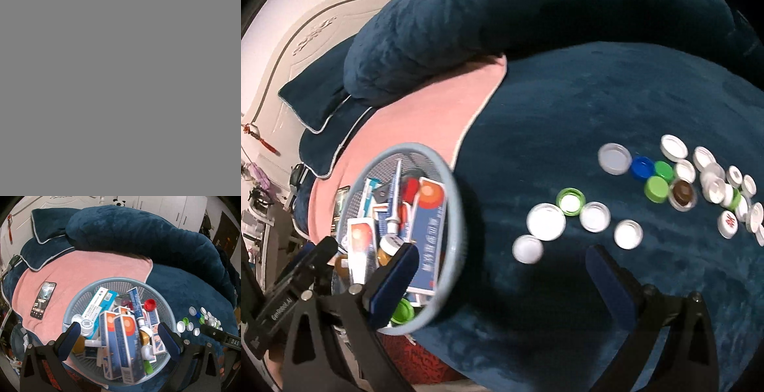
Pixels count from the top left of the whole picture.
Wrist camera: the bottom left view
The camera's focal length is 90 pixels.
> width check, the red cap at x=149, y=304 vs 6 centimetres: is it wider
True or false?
false
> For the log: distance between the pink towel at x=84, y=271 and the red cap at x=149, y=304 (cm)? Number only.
30.1
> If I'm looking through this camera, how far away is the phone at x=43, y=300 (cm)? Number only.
25.3
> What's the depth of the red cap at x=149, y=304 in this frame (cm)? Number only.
21.5
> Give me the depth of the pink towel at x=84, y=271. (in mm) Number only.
369
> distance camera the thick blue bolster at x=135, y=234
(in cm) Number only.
39.4
